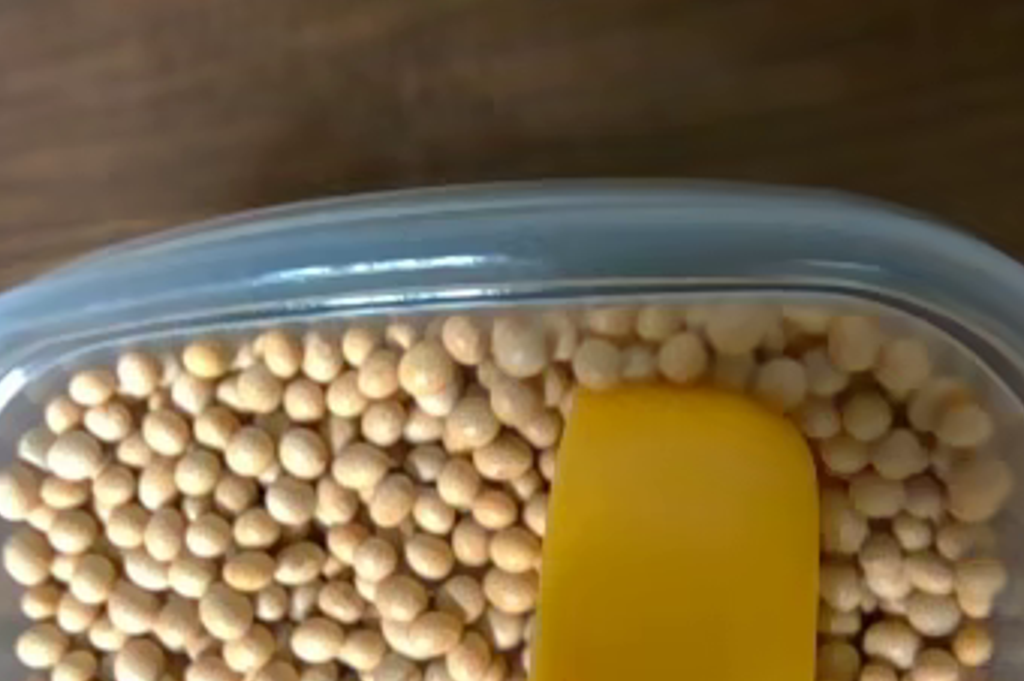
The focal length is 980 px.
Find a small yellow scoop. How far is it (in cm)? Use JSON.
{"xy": [685, 534], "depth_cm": 11.3}
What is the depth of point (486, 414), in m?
0.127
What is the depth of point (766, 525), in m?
0.114
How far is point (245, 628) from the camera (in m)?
0.136
